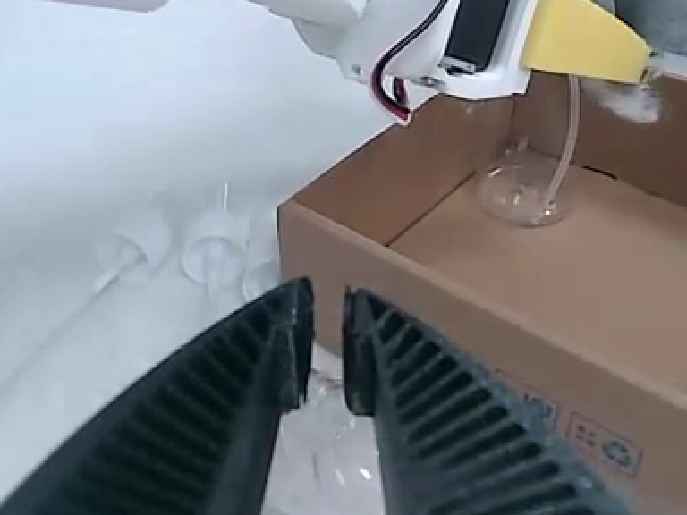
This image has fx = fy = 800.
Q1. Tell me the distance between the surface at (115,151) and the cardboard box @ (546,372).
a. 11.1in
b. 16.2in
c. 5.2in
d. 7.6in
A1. a

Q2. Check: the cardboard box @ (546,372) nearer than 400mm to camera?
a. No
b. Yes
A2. b

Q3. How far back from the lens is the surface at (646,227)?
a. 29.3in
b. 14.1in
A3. b

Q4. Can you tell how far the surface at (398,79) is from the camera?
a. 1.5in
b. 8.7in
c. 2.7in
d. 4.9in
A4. b

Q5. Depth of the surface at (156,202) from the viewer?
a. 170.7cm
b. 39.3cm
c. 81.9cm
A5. b

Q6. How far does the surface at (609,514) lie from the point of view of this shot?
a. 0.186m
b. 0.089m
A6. b

